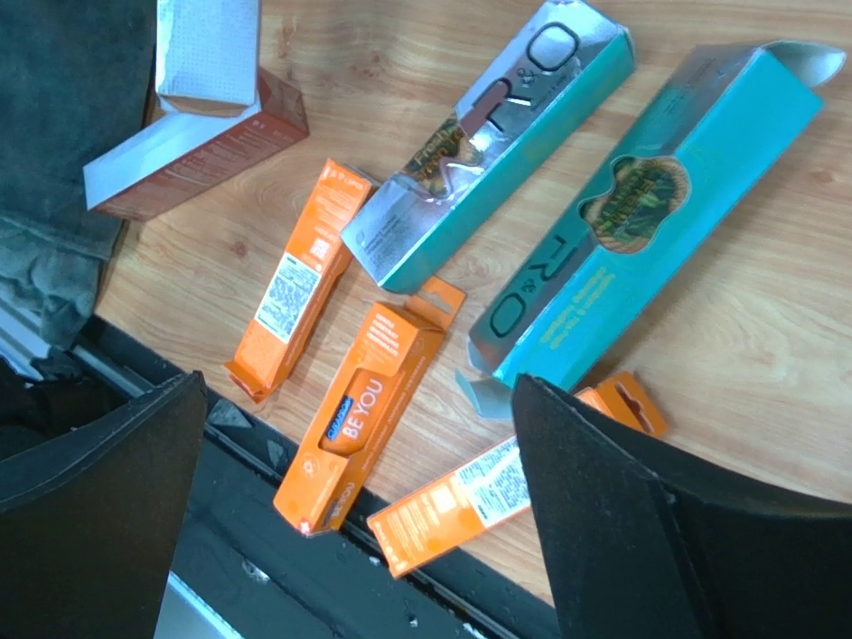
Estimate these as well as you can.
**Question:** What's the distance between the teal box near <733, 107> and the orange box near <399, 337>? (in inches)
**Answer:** About 8 in.

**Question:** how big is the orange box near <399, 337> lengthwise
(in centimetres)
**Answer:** Around 19 cm long.

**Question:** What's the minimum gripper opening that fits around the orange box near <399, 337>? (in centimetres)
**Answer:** Close to 5 cm.

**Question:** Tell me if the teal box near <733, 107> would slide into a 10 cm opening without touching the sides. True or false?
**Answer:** True.

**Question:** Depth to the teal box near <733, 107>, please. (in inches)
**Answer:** Close to 10 in.

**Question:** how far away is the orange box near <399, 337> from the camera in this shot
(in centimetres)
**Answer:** Maybe 35 cm.

